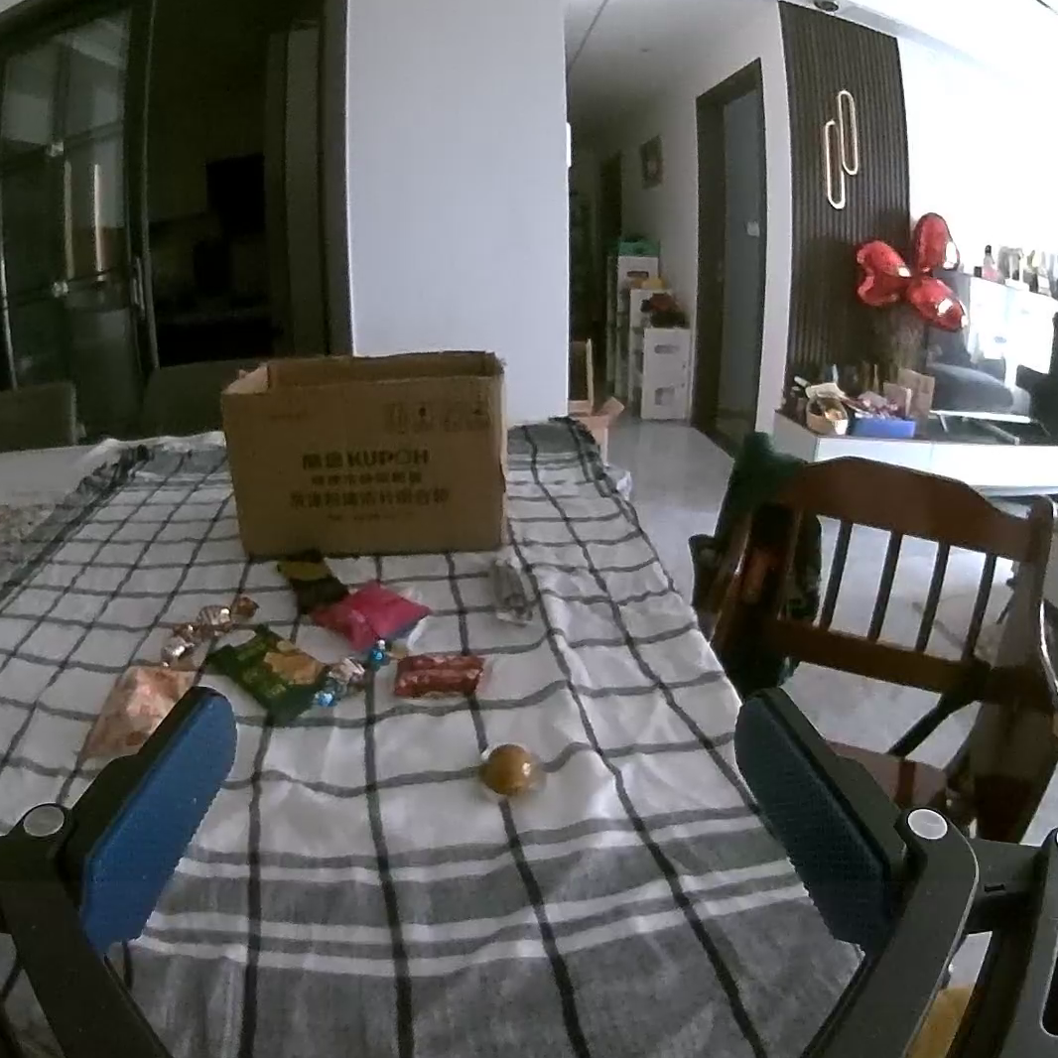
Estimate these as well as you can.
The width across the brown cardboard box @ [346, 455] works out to 23 centimeters.
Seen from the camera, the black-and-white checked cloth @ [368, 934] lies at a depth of 20 centimeters.
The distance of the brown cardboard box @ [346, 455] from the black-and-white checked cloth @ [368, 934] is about 35 centimeters.
